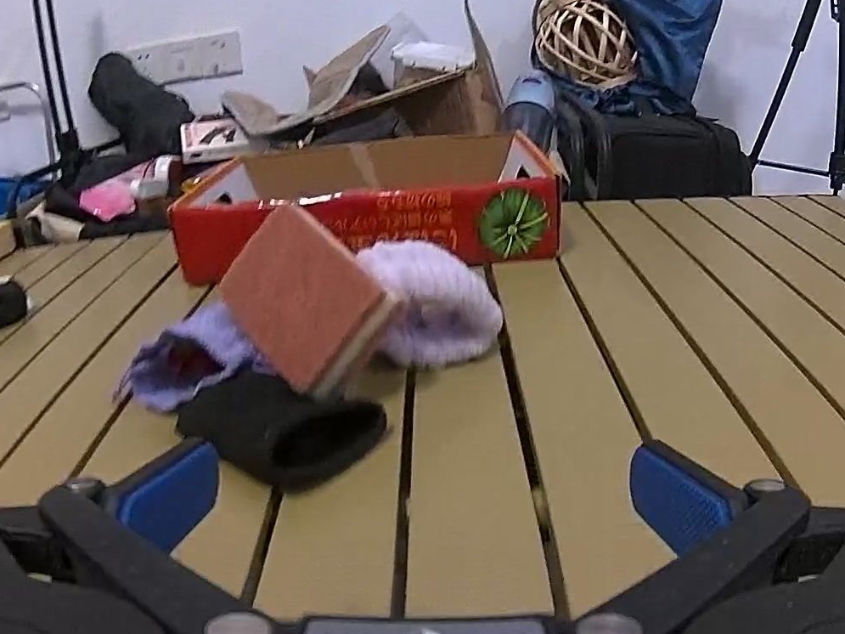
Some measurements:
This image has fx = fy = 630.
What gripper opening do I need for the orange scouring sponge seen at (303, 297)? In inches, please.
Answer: about 3.0 in
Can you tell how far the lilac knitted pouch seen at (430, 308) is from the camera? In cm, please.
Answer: about 36.2 cm
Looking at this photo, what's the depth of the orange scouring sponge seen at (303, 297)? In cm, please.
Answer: about 33.2 cm
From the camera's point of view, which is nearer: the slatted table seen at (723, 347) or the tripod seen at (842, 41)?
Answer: the slatted table
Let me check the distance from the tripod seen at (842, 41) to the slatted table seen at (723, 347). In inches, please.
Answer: about 35.8 in
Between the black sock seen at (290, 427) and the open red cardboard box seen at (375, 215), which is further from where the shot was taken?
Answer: the open red cardboard box
